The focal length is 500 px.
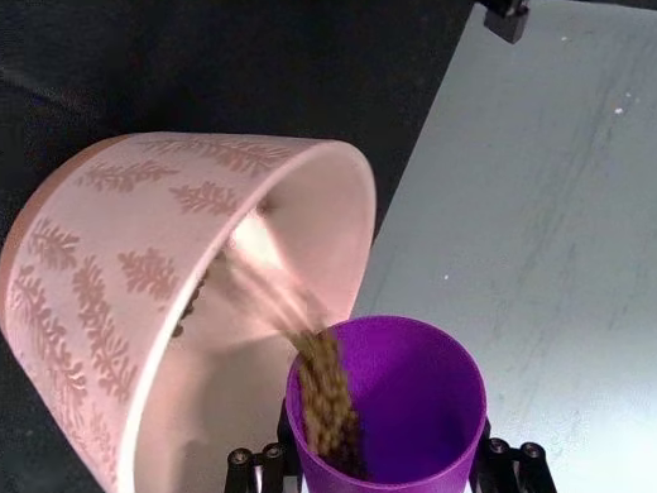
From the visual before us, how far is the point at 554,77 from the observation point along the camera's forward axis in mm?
733

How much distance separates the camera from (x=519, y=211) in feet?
2.389

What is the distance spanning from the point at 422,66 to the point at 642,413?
0.557 m

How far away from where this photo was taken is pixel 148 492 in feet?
0.491

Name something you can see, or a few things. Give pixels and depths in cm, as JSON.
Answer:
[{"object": "cup", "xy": [388, 427], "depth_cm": 17.1}, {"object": "pale pink leaf-patterned bowl", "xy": [76, 259], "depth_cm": 13.3}]

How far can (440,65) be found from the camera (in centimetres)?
46.4

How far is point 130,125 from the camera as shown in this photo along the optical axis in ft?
0.589

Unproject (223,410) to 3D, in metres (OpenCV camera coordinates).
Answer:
(-0.043, 0.067, 0.208)

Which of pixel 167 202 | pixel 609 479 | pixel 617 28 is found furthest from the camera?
pixel 617 28

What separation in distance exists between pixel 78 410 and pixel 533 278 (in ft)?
2.252

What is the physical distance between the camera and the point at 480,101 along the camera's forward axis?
2.511 feet

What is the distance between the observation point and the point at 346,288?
9.02 inches

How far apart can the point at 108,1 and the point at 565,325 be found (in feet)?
2.296

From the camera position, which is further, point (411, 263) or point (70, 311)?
point (411, 263)

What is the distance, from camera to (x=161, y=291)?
11.3cm

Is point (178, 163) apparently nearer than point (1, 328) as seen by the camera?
Yes

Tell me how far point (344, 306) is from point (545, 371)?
0.570 metres

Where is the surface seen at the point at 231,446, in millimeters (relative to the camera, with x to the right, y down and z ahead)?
(-37, 78, 196)
